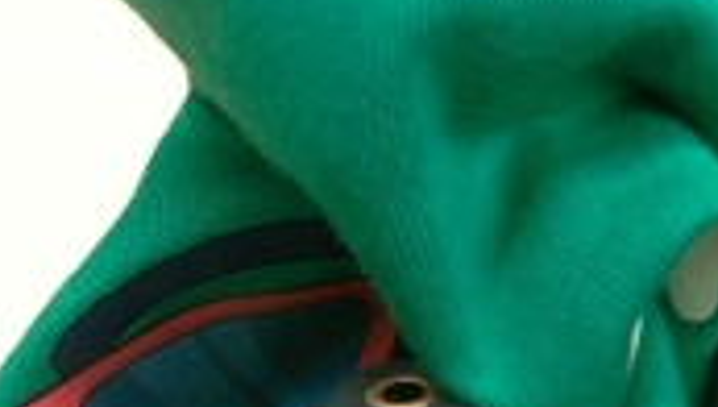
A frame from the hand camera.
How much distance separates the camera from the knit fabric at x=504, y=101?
Depth: 0.076 m.

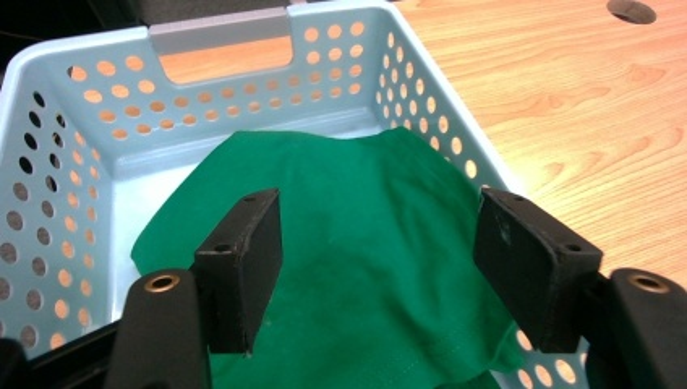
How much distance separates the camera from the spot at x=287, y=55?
Depth: 0.314 m.

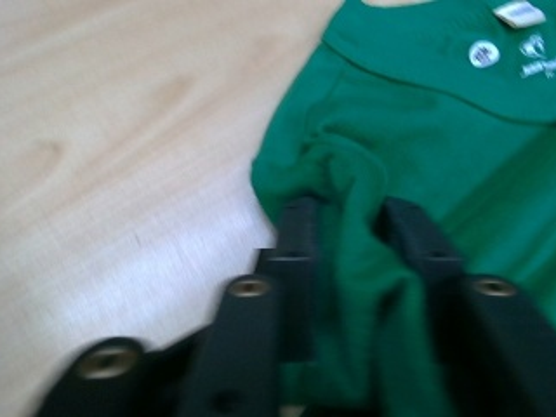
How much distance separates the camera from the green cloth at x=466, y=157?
Depth: 0.109 m.

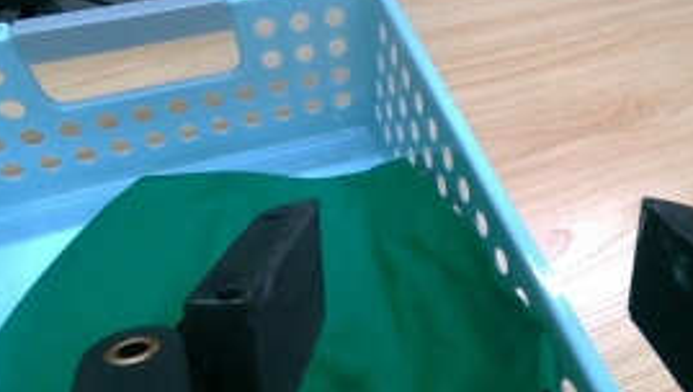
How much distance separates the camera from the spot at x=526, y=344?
Depth: 0.153 m.

